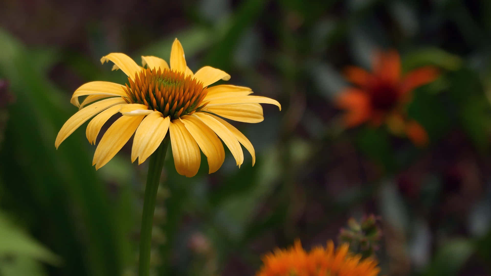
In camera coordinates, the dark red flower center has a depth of 19.6 inches.
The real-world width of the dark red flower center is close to 1.0 inches.
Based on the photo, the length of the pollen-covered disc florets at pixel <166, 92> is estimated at 1.2 inches.
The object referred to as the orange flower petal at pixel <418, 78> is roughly 1.4 inches long.
